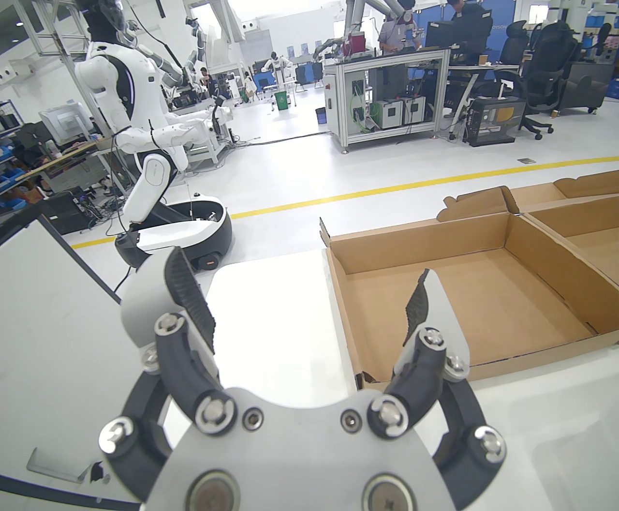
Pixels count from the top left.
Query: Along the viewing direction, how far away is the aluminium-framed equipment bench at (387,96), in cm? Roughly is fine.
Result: Roughly 276 cm.
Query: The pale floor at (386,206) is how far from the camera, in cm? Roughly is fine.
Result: Roughly 181 cm.
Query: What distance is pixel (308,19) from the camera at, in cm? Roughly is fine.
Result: Pixel (308,19) sits about 449 cm away.
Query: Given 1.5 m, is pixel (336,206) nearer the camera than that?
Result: No.
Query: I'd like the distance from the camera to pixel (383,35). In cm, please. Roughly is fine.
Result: Approximately 267 cm.
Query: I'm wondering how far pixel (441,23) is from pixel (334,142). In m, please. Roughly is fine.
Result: They're about 1.71 m apart.
